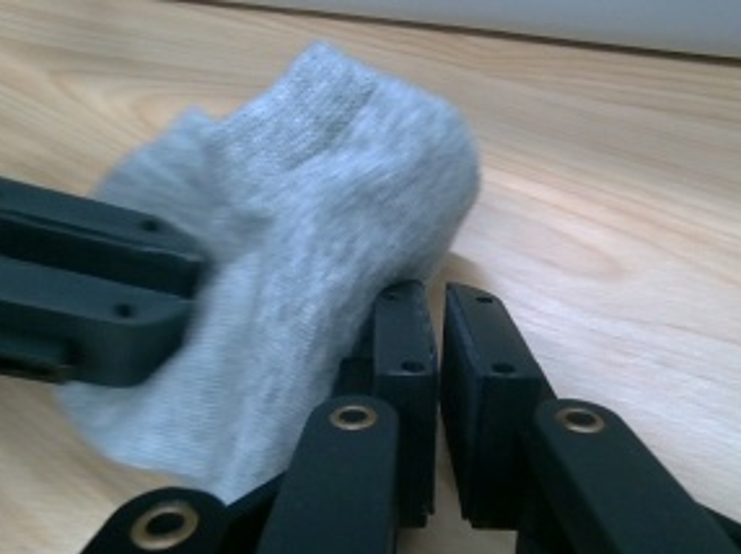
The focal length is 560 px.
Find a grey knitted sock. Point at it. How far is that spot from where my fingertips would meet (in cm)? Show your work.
Where the fingertips would meet: at (429, 353), depth: about 11.2 cm
Grey knitted sock: at (319, 187), depth: about 8.9 cm
Ahead = object depth - fingertip depth = 8.9 - 11.2 = -2.3 cm
Right of the fingertips: about -1.9 cm
Down from the fingertips: about -2.8 cm
Distance = sqrt(ahead^2 + right^2 + down^2) = sqrt((-2.3)^2 + (-1.9)^2 + (-2.8)^2) = 4.1 cm
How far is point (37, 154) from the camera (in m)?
0.178
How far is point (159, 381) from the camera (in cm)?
9.7
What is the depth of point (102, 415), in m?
0.099
